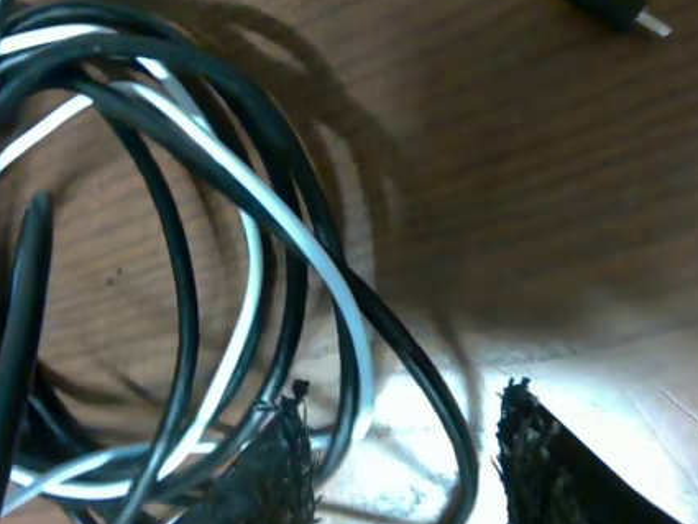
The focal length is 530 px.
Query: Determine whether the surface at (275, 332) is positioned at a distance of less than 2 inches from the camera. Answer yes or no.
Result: no
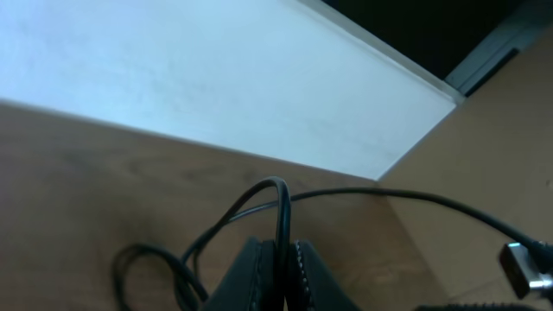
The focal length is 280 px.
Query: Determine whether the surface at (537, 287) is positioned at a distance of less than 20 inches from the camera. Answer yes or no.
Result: yes
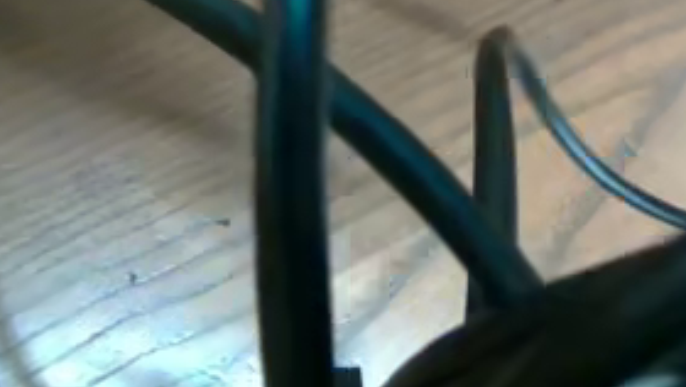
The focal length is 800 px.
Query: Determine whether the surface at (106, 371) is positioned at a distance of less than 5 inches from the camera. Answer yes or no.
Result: no
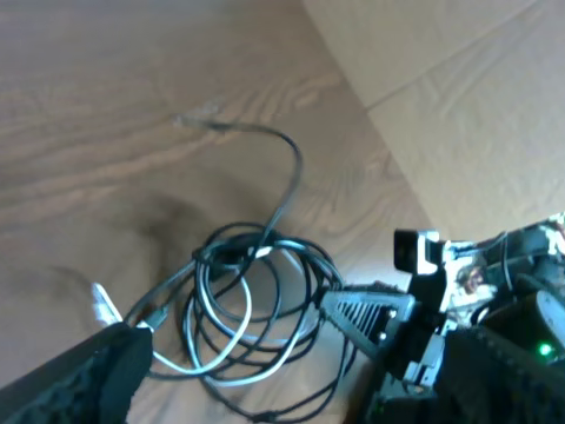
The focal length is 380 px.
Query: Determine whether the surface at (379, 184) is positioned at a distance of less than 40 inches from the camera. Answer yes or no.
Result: yes
